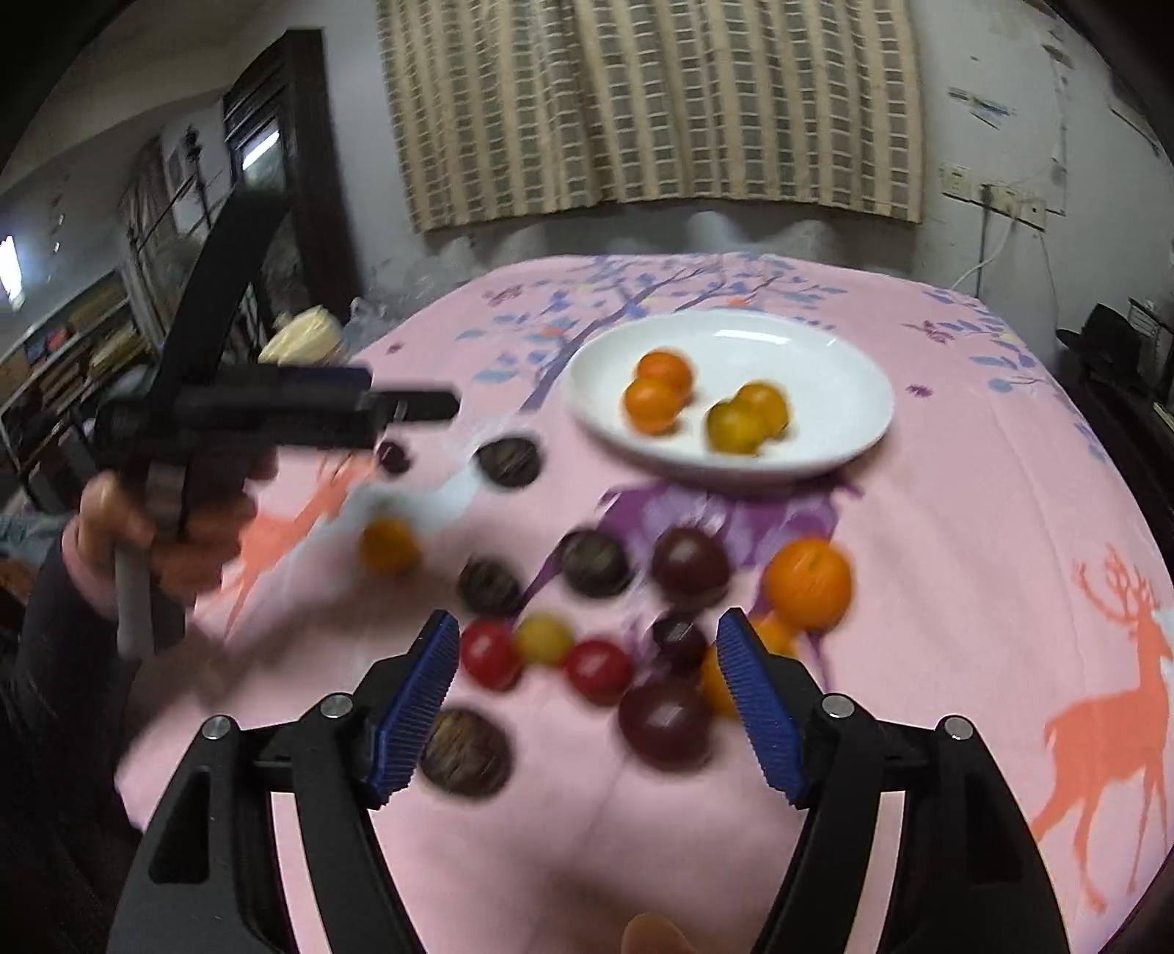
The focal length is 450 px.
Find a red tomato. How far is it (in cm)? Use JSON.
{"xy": [491, 660], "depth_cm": 18.1}
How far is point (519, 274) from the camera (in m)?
0.716
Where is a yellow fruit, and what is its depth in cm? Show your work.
Pixel: (544, 637)
Endpoints: (539, 663), (549, 613)
Apparent span = sqrt((549 - 539)**2 + (663 - 613)**2) = 51 px
True span ~ 2.3 cm
Distance = focal length * true span / apparent span = 450 * 2.3 / 51 = 20.3 cm
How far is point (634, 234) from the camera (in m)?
1.070
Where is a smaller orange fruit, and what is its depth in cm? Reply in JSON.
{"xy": [808, 574], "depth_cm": 18.0}
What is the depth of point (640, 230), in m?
1.057
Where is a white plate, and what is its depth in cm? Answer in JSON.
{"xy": [837, 392], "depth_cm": 32.7}
